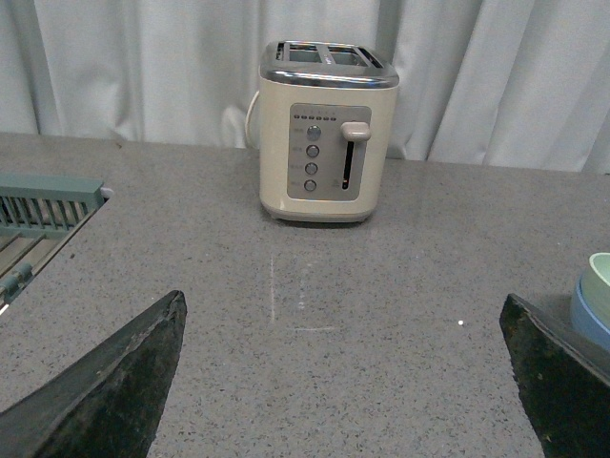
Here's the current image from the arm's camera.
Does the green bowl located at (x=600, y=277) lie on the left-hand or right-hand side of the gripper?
right
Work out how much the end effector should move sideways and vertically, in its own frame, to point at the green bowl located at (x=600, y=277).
right 23.3 cm and down 11.8 cm
